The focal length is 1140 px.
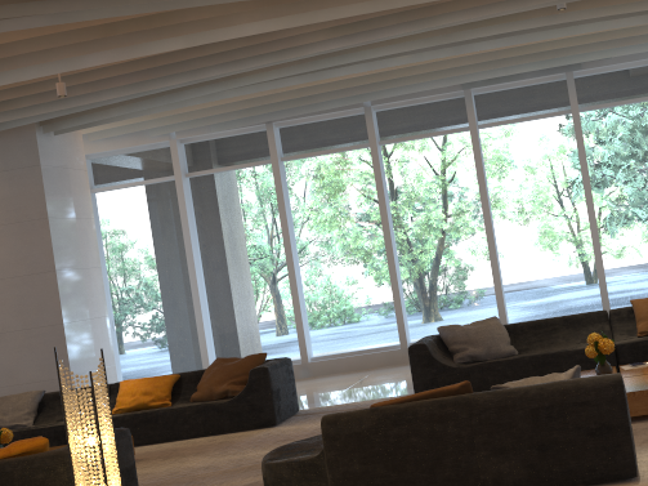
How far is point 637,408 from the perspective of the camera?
25.2 ft

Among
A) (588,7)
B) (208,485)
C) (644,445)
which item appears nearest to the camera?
(644,445)

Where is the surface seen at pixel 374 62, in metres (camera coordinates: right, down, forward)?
(0.56, -2.00, 12.64)

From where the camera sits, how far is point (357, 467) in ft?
20.5

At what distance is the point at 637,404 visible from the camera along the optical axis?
768cm

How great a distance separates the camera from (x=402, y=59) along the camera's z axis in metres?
12.5

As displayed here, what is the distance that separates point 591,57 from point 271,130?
4481 mm

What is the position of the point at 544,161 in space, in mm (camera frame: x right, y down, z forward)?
(2957, -1092, 15136)

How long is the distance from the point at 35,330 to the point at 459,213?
5.56 metres

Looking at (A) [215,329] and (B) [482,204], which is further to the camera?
(A) [215,329]

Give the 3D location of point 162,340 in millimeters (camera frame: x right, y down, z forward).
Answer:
(-2215, 1361, 16389)

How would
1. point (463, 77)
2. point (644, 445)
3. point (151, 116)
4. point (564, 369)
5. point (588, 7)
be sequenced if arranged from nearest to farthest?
point (644, 445) → point (564, 369) → point (588, 7) → point (463, 77) → point (151, 116)

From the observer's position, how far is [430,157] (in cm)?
1550

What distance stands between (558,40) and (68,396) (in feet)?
30.8

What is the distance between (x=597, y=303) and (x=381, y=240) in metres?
3.04

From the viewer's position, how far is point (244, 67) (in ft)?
38.0

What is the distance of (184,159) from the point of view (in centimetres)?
1628

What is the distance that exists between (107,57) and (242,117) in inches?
210

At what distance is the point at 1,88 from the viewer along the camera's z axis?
40.4ft

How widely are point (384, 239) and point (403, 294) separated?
821mm

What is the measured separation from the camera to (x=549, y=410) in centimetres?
600

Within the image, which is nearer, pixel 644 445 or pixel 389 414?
pixel 389 414

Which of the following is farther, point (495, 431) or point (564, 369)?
point (564, 369)
